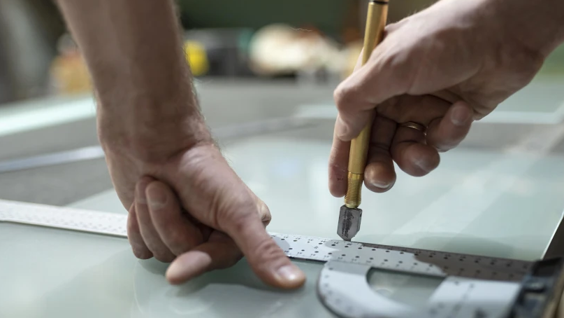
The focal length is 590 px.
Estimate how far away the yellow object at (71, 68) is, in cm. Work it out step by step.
Edge pixels: (67, 33), (67, 94)
Physical size ≈ 22.0 cm
Size in pixels = 94 - 33 = 61 px
Depth = focal length · physical size / size in pixels = 590 · 22.0 / 61 = 212.8 cm
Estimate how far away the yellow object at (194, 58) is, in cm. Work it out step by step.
Edge pixels: (193, 40), (200, 76)
Physical size ≈ 14.2 cm
Size in pixels = √((200 - 193)² + (76 - 40)²) = 37 px
Depth = focal length · physical size / size in pixels = 590 · 14.2 / 37 = 226.4 cm
